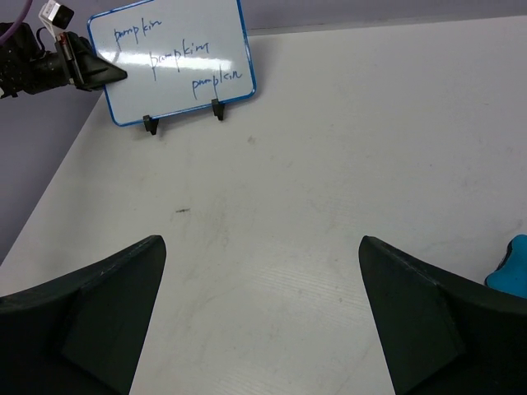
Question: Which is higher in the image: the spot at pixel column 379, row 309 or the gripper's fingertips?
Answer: In the image, the gripper's fingertips appear higher than the spot at pixel column 379, row 309.

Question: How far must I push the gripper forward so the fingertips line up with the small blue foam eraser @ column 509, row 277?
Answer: 6.6 centimeters in the pointing direction.

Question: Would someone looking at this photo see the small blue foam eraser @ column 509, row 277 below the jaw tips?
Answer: Yes.

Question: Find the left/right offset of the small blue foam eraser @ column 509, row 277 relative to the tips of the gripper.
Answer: Looks like 25.6 centimeters right.

